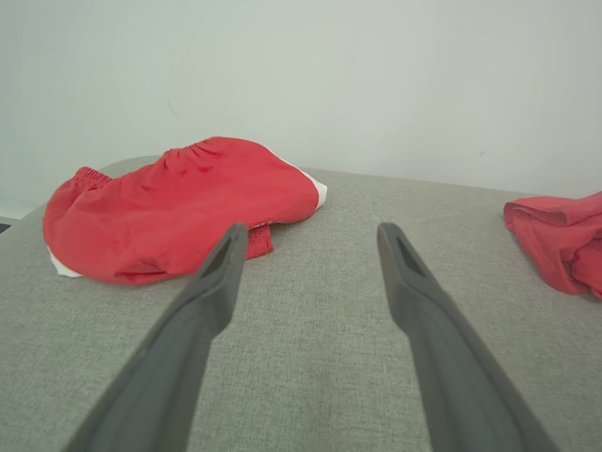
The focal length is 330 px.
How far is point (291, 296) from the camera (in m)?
0.238
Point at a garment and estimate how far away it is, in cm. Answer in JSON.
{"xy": [136, 226], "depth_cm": 25.0}
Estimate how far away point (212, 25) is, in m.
0.529
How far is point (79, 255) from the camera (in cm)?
23.9
